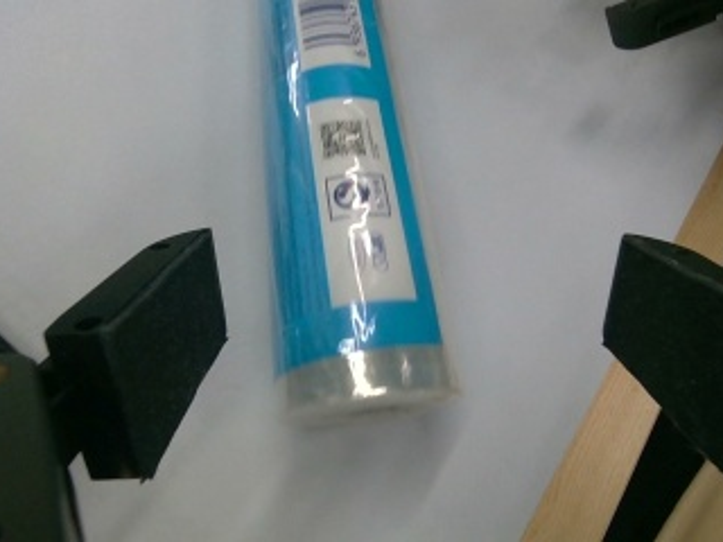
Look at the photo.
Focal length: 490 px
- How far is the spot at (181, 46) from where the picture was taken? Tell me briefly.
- The spot at (181, 46) sits 24.9 centimeters from the camera.
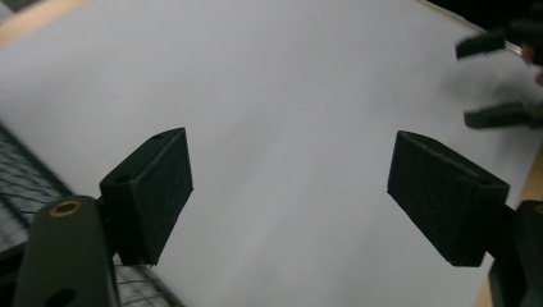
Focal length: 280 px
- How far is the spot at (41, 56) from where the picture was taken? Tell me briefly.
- The spot at (41, 56) sits 29.0 centimeters from the camera.
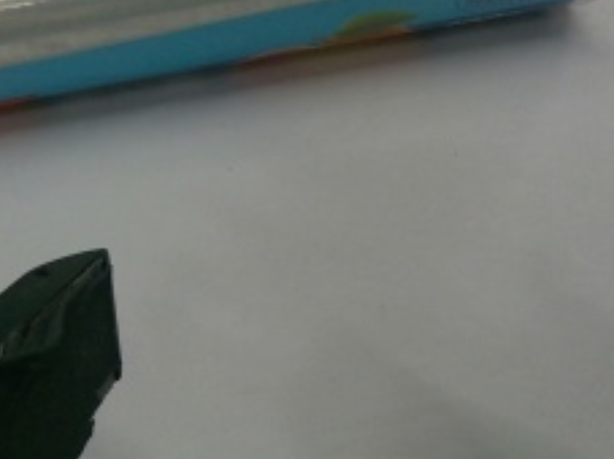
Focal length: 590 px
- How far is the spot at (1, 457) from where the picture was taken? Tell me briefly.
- The spot at (1, 457) sits 6.2 centimeters from the camera.
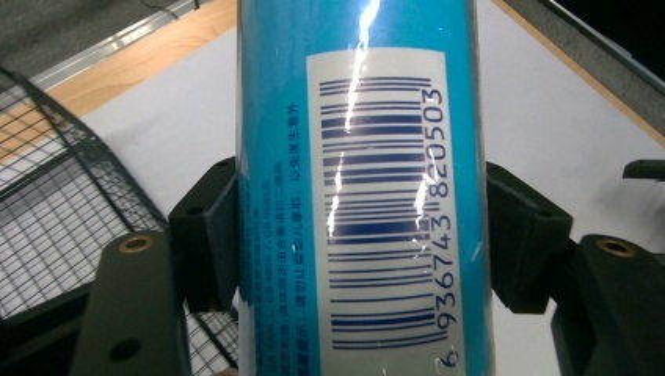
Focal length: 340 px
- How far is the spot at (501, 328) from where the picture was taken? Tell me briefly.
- The spot at (501, 328) sits 29.4 centimeters from the camera.
